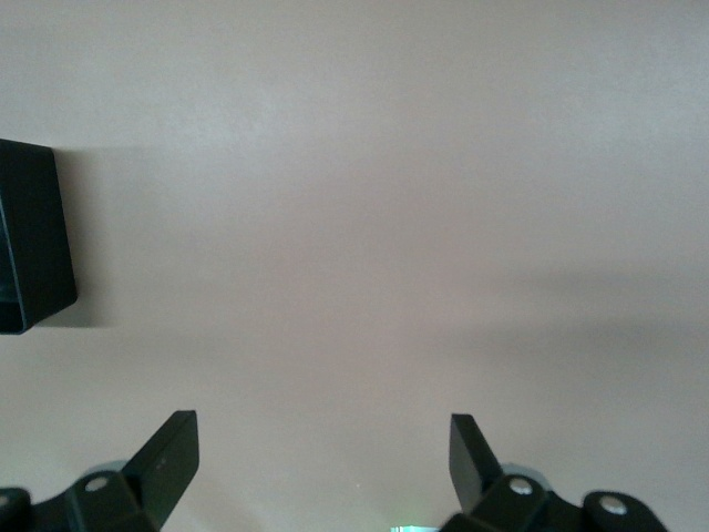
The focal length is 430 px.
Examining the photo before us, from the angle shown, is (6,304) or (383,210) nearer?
(383,210)

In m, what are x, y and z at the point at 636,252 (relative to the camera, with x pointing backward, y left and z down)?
(-0.534, -0.350, -0.020)

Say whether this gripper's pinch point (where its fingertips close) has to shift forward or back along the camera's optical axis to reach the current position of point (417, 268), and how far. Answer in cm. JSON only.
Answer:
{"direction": "forward", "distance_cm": 40.1}

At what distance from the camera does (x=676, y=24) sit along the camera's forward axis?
18.78 inches

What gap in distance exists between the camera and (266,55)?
0.526 m

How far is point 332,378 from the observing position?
612 millimetres

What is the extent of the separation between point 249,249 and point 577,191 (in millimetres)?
427

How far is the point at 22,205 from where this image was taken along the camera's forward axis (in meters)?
0.523

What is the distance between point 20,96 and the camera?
566 millimetres

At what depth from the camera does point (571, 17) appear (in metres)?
0.485

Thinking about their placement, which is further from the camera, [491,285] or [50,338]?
[50,338]

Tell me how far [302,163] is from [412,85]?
0.541ft

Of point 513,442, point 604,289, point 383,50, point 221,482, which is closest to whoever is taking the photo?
point 383,50

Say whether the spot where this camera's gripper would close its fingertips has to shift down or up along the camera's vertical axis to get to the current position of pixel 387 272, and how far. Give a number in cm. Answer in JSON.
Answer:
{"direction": "up", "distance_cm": 5.4}

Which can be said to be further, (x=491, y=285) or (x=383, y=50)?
(x=491, y=285)

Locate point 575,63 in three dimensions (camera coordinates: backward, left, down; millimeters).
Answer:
(-495, -254, -238)

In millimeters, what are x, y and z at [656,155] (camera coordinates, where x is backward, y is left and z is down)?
(-508, -358, -134)

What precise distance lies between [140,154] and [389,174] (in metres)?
0.333

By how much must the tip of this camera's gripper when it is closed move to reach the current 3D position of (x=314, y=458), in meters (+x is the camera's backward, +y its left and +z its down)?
(-0.479, 0.054, 0.227)

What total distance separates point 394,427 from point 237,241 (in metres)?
0.346

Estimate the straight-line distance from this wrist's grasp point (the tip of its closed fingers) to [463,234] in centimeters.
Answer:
42.6

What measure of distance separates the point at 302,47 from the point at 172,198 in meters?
0.261

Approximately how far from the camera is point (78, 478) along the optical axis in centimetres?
69.5

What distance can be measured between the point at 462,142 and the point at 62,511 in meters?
0.515

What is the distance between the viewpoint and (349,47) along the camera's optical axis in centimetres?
51.5

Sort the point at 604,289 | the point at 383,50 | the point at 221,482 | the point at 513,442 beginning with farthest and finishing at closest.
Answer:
1. the point at 221,482
2. the point at 513,442
3. the point at 604,289
4. the point at 383,50

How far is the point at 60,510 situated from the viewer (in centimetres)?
10.2
